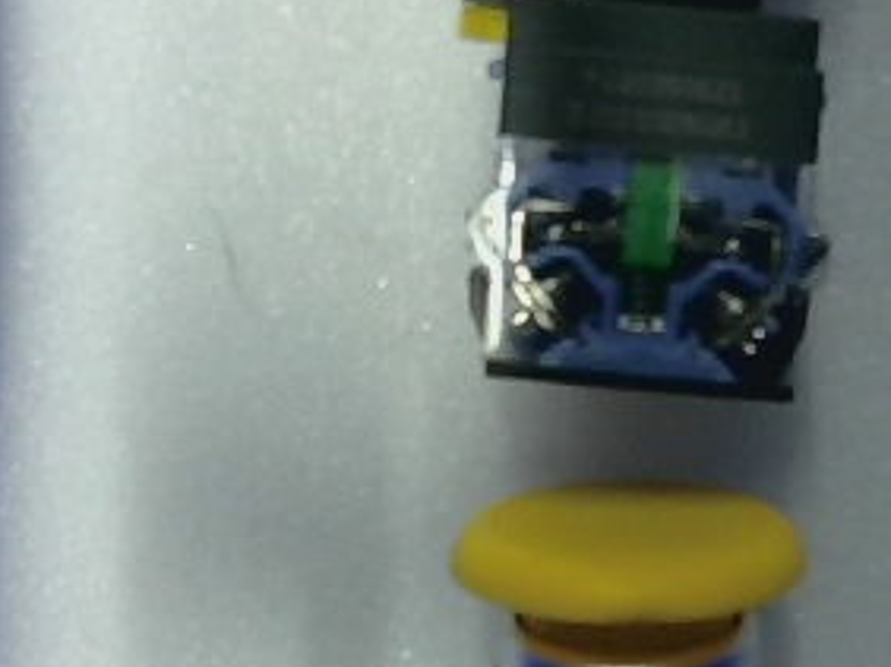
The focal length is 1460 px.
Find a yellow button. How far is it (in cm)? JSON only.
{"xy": [595, 554], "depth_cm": 15.7}
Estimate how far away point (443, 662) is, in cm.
18.4
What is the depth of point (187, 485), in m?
0.181
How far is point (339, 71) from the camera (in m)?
0.176
